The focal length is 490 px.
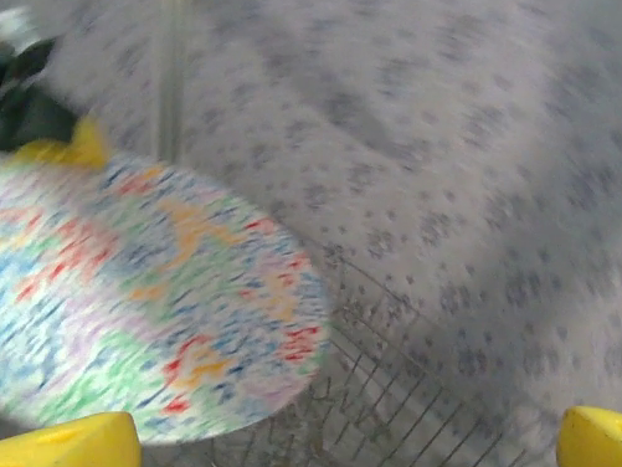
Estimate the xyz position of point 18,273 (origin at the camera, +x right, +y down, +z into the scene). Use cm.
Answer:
(-16.1, 2.2, 27.5)

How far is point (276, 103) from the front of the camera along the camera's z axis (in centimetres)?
66.6

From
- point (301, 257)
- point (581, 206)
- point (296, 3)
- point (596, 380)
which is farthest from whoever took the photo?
point (296, 3)

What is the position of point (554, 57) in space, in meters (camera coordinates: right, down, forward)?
(0.212, -0.153, 0.411)

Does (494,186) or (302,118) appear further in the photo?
(302,118)

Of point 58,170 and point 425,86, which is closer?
point 58,170

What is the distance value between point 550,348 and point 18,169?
50.5 cm

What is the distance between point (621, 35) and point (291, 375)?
1.198 feet

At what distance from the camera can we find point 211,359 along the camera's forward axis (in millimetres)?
285

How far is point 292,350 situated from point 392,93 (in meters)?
0.335

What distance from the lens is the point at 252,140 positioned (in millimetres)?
725

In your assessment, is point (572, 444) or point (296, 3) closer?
point (572, 444)

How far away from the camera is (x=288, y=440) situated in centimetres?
55.8

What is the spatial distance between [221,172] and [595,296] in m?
0.573

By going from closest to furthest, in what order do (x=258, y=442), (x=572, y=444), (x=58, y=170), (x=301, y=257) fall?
(x=572, y=444), (x=58, y=170), (x=301, y=257), (x=258, y=442)

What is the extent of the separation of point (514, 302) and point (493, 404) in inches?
5.84

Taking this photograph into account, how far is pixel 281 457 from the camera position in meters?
0.539

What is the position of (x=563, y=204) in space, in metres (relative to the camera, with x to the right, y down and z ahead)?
(0.239, -0.028, 0.444)

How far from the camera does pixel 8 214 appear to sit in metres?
0.305

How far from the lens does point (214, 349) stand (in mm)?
293

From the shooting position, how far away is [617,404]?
466mm

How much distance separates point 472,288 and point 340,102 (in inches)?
10.65

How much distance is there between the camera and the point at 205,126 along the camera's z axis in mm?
792
